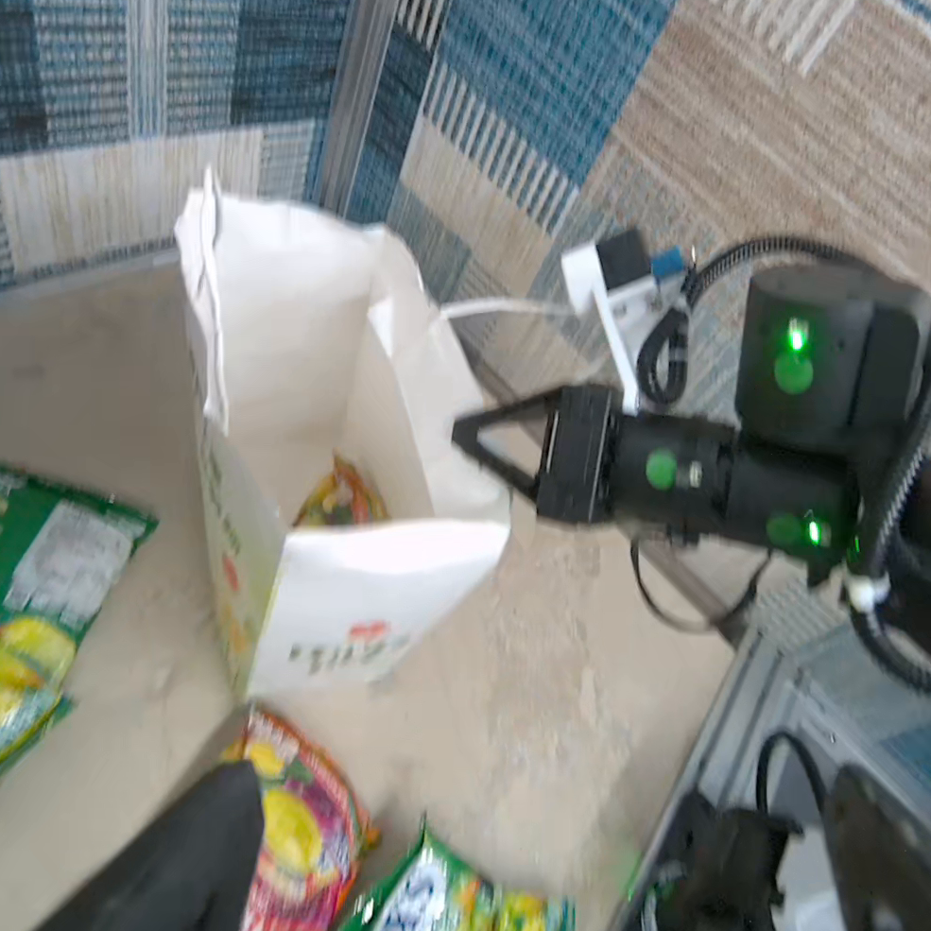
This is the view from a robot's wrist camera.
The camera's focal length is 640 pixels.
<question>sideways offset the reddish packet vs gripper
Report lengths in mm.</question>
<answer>left by 149 millimetres</answer>
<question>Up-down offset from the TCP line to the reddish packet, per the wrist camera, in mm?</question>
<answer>down by 322 millimetres</answer>
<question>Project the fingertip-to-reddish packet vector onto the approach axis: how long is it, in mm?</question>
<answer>202 millimetres</answer>
